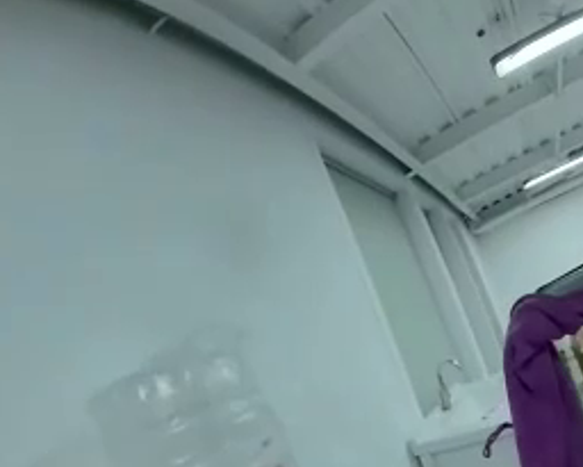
Input: How much farther from the camera is pixel (112, 53) than pixel (135, 304)? (in cm) Tell me briefly.
Output: Pixel (112, 53) is farther by 22.8 centimeters.
Input: How much farther from the camera is pixel (181, 3) than pixel (185, 413)? (in cm) Tell me briefly.
Output: Pixel (181, 3) is farther by 77.1 centimeters.
Input: How much farther from the camera is pixel (267, 171) than pixel (288, 306)? (in cm) Tell me briefly.
Output: Pixel (267, 171) is farther by 19.9 centimeters.
Input: Estimate how far from the lens pixel (281, 267) is. (in cm) Tell me briefly.
Output: I'd estimate 109.3 centimeters.
